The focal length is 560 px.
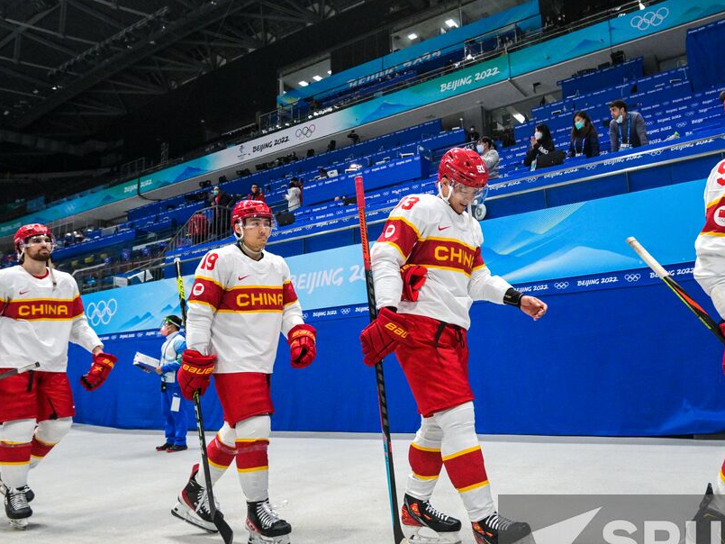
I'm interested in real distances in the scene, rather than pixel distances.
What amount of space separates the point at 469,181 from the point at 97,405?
36.1 ft

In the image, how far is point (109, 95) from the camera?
110ft

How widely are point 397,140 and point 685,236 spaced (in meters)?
15.1

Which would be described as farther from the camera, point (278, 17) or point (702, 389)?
point (278, 17)

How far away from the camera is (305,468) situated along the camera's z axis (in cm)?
537

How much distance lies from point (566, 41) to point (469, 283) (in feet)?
48.0

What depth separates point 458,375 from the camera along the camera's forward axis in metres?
2.62

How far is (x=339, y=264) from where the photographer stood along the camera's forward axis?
25.1ft

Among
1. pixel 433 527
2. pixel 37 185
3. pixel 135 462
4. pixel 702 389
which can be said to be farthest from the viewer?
pixel 37 185

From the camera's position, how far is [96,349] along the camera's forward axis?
4.59 m

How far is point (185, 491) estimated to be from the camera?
3.59m

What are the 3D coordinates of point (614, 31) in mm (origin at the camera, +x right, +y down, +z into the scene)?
(6812, -6498, 14173)

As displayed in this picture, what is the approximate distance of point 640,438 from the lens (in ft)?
16.8

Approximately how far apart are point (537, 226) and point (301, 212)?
27.4 ft

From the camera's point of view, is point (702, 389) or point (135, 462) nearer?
point (702, 389)

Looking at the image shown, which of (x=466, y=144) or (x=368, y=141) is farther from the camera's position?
(x=368, y=141)

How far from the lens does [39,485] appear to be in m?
5.67

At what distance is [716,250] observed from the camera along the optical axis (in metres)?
1.75

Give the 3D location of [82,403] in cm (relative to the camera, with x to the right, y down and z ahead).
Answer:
(-546, 263, 1224)

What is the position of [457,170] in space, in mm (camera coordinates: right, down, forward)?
(512, -534, 2900)

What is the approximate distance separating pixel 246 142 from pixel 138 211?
22.3 ft

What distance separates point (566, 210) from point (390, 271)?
3777 mm

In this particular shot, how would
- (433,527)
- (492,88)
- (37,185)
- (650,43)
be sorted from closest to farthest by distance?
1. (433,527)
2. (650,43)
3. (492,88)
4. (37,185)
